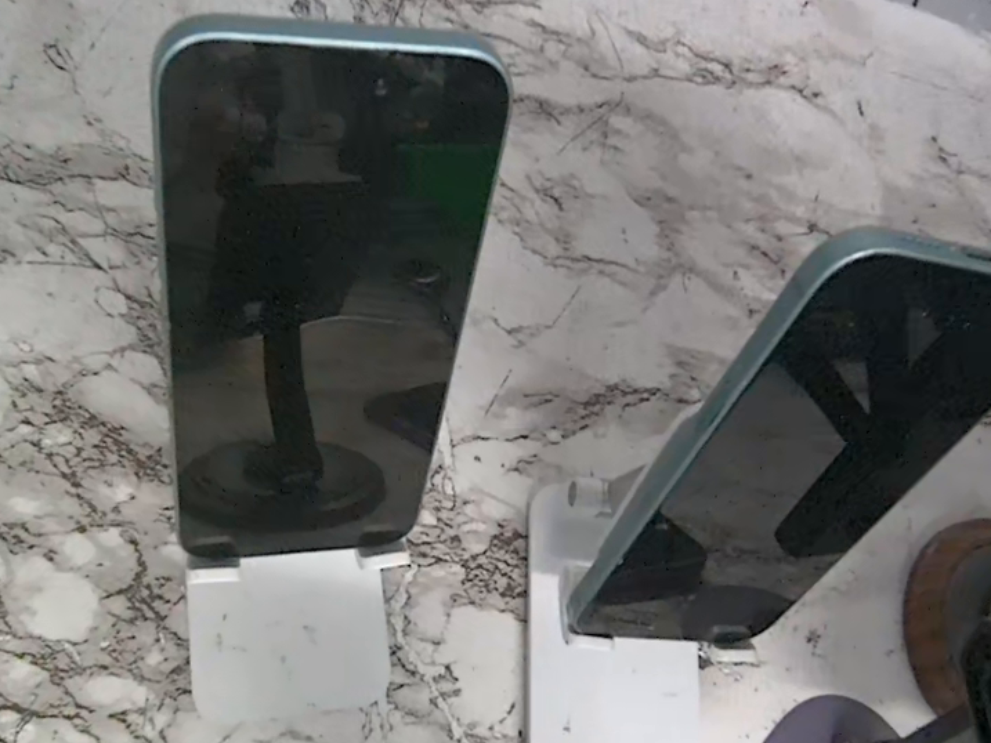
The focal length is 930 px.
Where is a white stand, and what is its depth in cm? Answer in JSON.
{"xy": [285, 616], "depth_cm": 30.7}
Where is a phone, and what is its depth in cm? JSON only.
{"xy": [903, 329], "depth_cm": 20.2}
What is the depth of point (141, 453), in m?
0.32
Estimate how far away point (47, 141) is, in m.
0.34
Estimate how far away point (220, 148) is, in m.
0.18
